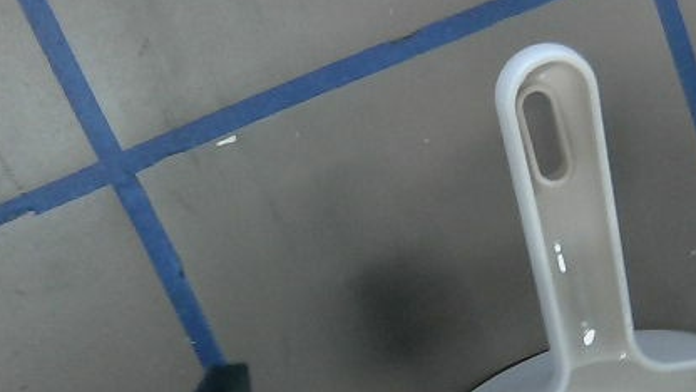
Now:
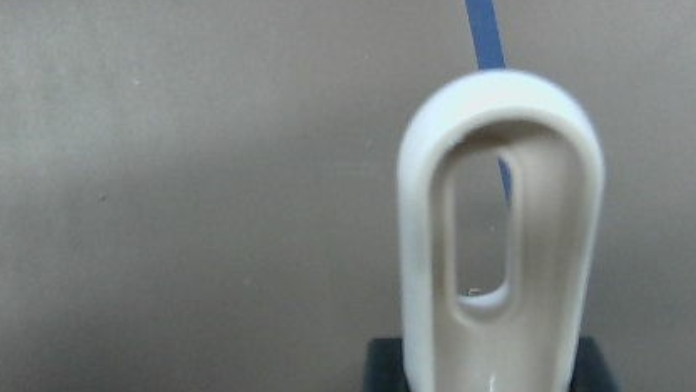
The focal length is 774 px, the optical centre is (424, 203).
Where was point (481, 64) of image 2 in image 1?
[683, 74]
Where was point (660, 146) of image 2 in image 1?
out of view
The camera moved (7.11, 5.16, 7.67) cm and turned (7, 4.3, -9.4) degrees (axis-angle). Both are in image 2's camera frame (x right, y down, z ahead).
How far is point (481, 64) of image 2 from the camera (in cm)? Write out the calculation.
In image 1: (683, 74)
Lens distortion: small
Without the rotation = (683, 74) rotated by (-7, -4.3, 9.4) degrees = (627, 209)
Disparity in x = 627 - 481 = 146 px
Pixels from centre = 627 - 424 = 203 px
Depth = (focal length × move right - pixels from centre × move ahead) / disparity = (774 × 7.11 - 203 × 7.67) / 146 = (5503.14 - 1557.01) / 146 = 3946.13 / 146 = 27.0 cm
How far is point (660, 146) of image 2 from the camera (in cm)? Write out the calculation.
In image 1: out of view, so can't triangulate
Estimated depth ≈ 28.3 cm
